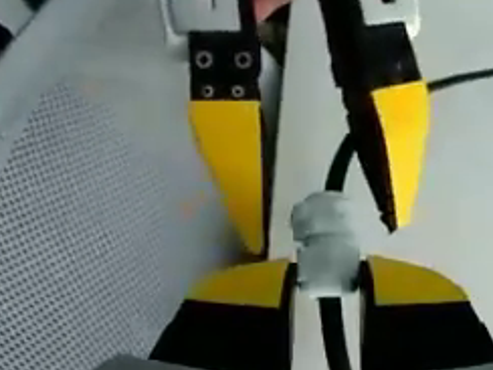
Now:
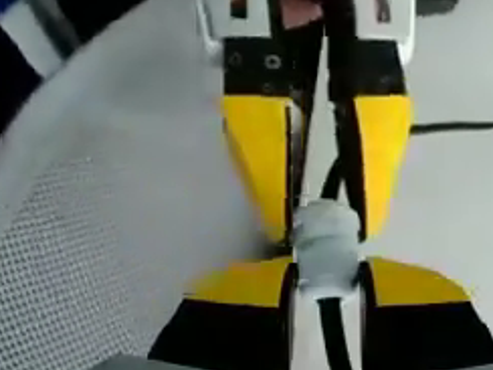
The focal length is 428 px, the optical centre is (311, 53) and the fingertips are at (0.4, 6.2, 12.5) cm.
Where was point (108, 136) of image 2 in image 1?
[82, 93]
